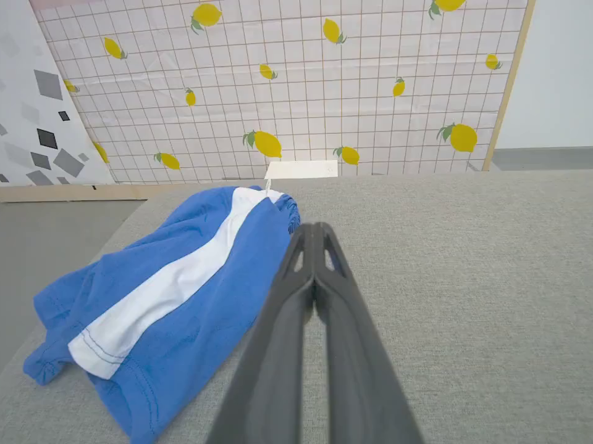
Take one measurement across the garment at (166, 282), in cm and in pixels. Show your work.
Physical span ≈ 20.4 cm
Edge pixels: (89, 378), (244, 187)
Span in the image = sqrt((244 - 89)^2 + (378 - 187)^2) = 246 px
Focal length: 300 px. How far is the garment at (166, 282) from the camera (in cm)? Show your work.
Depth = focal length * physical span / span in the image = 300 * 20.4 / 246 = 24.9 cm
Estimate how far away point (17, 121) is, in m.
0.963
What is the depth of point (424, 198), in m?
0.389
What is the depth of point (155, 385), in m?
0.208
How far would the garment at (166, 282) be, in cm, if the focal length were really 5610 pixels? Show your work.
Depth = focal length * physical span / span in the image = 5610 * 20.4 / 246 = 465.2 cm
